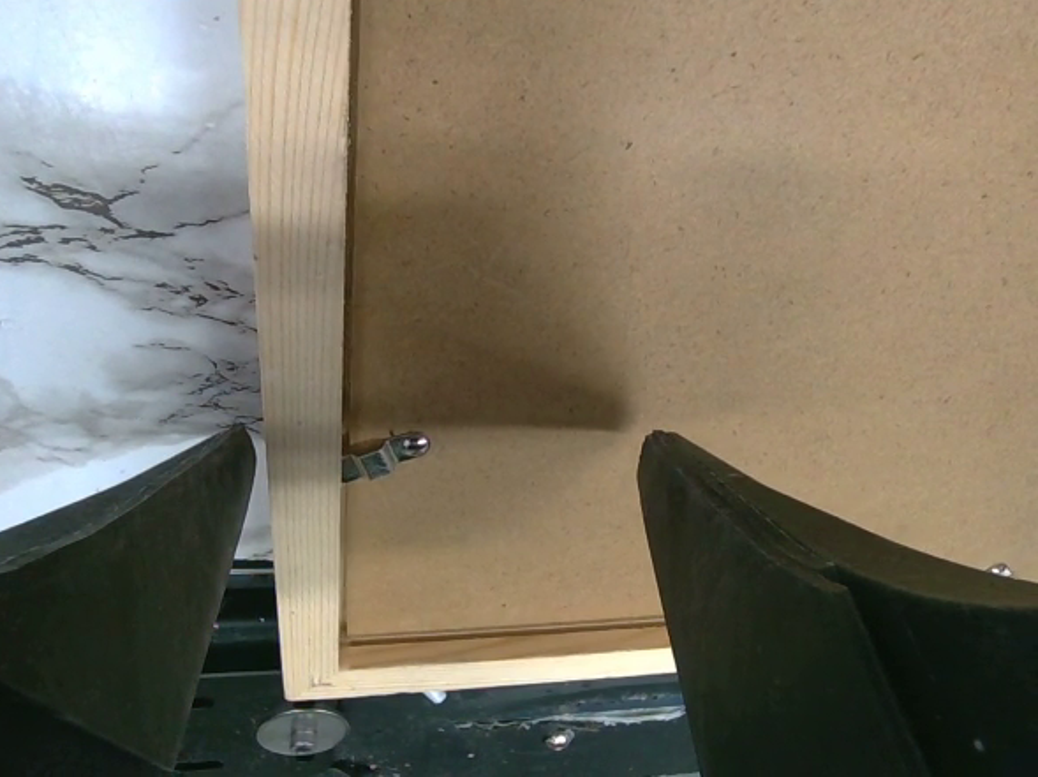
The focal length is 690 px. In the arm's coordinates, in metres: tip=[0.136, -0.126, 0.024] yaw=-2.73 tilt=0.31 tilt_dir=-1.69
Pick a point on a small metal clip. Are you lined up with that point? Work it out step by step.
Small metal clip: at (370, 460)
Where the gripper would land: (444, 424)
Error right in the picture ≈ -0.017 m
Error up in the picture ≈ -0.007 m
Picture right, in the arm's axes = (cos(yaw), sin(yaw)) = (cos(-2.73), sin(-2.73)) = (-0.916, -0.400)
Picture up, in the arm's axes = (-sin(yaw), cos(yaw)) = (0.400, -0.916)
Move = error right · picture right + error up · picture up = -0.017 · (-0.916, -0.400) + (-0.007) · (0.400, -0.916) = (0.013, 0.013) m
Goal = tip + move = (0.136, -0.126) + (0.013, 0.013) = (0.149, -0.113) m
Length of the move = √(0.013² + 0.013²) = 0.018 m
Lined up (within 0.02 m)? 0.018 < 0.02, so yes
